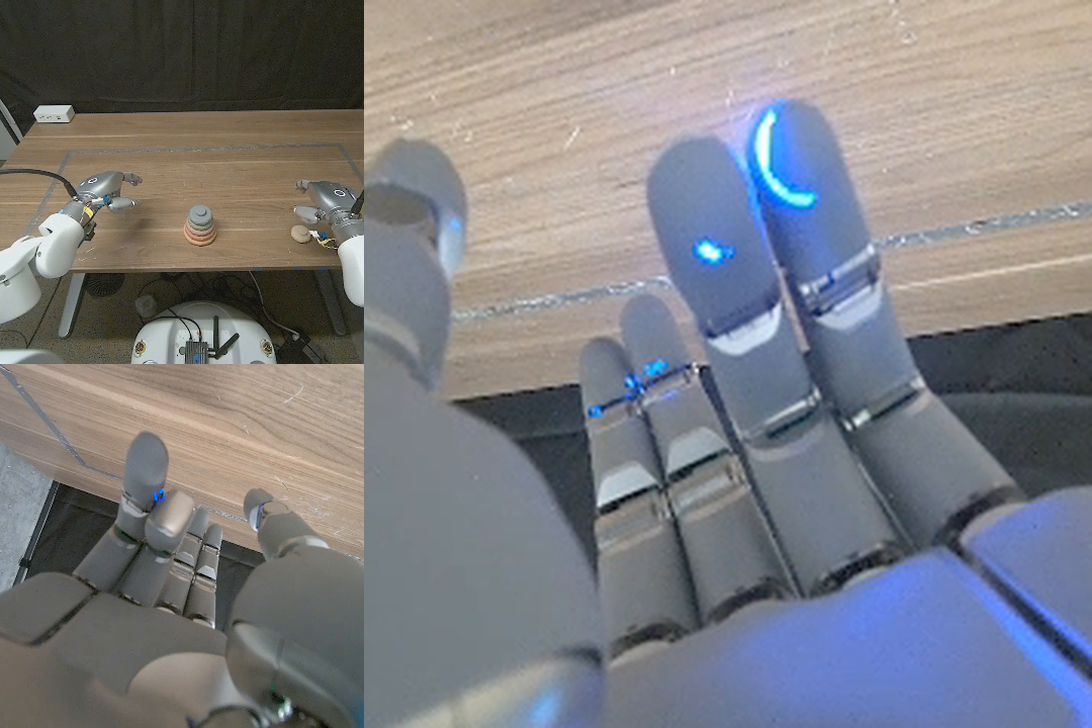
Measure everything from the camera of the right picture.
Q1. does pixel x=681, y=13 sit further than 10 centimeters away from the lens
A1. Yes

Q2. does pixel x=504, y=410 sit further than 50 centimeters away from the lens
A2. Yes

Q3. does pixel x=577, y=115 sit further than 20 centimeters away from the lens
A3. Yes

Q4. does pixel x=1038, y=16 sit further than 50 centimeters away from the lens
A4. No

Q5. does pixel x=641, y=38 sit further than 20 centimeters away from the lens
A5. Yes

